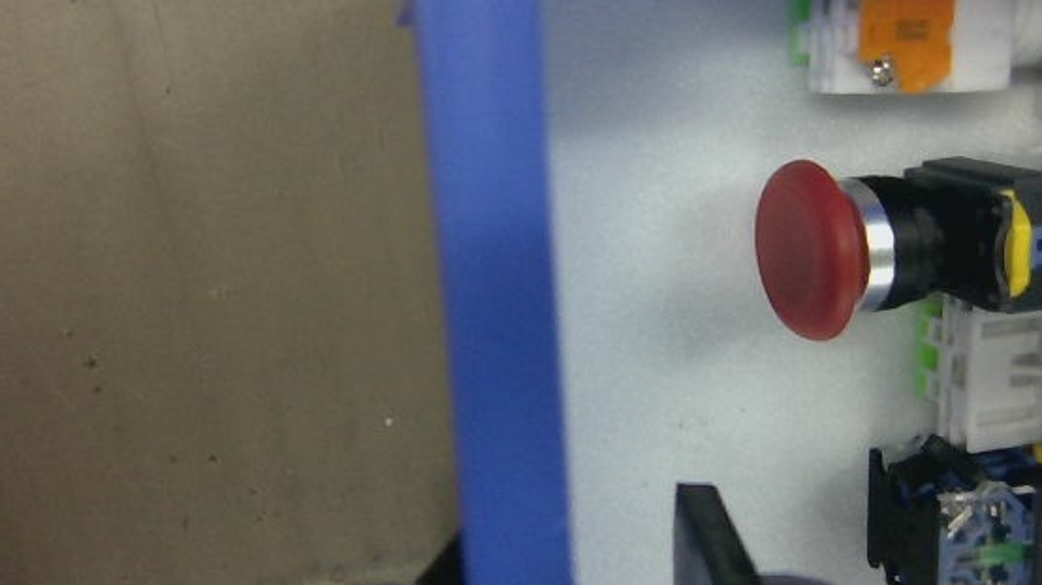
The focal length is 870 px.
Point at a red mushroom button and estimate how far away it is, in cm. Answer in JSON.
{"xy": [822, 251], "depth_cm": 20.6}
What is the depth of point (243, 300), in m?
0.233
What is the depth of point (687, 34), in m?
0.231
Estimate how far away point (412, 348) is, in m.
0.240
